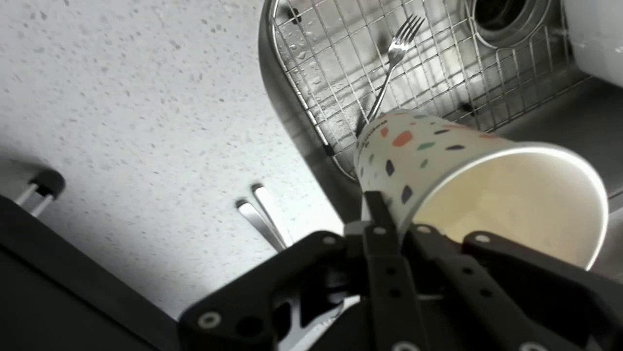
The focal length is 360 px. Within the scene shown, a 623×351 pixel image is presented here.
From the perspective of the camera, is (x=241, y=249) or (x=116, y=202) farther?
(x=241, y=249)

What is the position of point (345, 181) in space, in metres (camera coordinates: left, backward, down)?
(-0.051, -0.578, 0.007)

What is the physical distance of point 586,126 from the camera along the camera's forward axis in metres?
0.541

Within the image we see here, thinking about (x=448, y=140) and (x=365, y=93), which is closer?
(x=448, y=140)

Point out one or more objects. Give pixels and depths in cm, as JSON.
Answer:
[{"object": "fork", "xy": [396, 54], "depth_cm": 49.6}]

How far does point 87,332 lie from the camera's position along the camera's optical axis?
0.217 meters

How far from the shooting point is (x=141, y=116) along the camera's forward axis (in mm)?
262

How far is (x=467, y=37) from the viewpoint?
0.524 metres

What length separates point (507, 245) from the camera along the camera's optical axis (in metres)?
0.118

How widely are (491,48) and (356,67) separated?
215mm

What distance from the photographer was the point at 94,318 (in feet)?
0.738

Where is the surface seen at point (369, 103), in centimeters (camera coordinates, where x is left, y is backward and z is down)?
(-8.4, -54.1, -11.1)

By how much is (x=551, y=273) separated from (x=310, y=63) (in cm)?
43.3

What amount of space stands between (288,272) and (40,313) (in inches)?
7.06

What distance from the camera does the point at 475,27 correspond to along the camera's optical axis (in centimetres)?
51.6

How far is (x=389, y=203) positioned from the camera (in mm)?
152

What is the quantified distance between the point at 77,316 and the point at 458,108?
0.559 meters

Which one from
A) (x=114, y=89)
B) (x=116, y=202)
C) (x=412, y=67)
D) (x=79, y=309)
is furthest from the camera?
(x=412, y=67)
